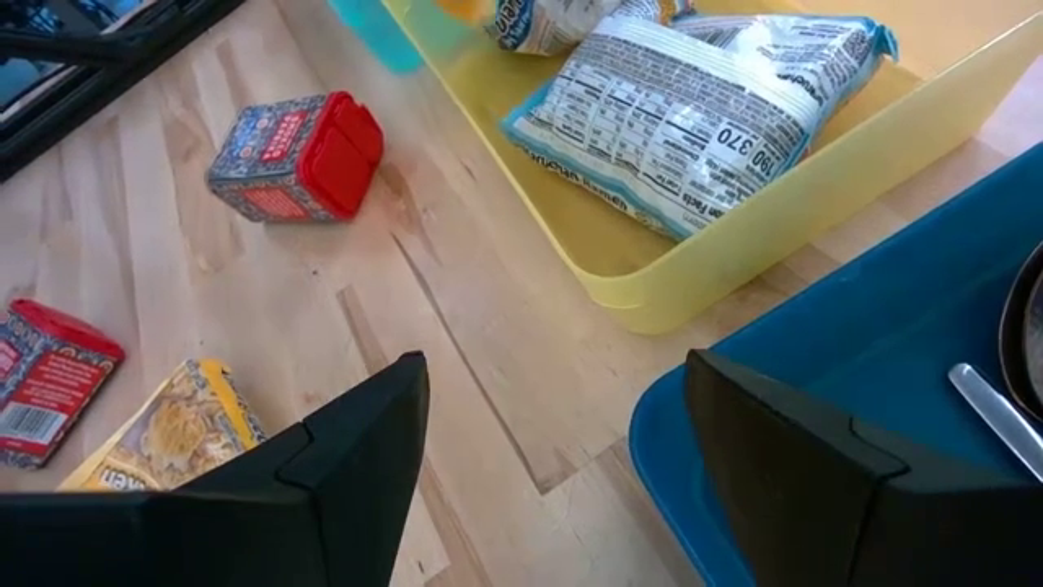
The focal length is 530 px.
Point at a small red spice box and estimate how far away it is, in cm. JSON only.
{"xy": [290, 172], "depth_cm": 28.1}
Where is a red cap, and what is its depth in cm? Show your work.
Pixel: (338, 162)
Endpoints: (308, 138), (376, 171)
Size in pixels = sqrt((376 - 308)**2 + (171 - 138)**2) = 76 px
Real size ~ 4.6 cm
Distance = focal length * real size / size in pixels = 530 * 4.6 / 76 = 32.1 cm
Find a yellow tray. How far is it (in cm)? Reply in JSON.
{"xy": [654, 278], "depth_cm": 16.1}
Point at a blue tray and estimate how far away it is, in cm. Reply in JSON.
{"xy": [864, 341], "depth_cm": 17.7}
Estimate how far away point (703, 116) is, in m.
0.196
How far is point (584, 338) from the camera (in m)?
0.227
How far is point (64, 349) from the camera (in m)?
0.301
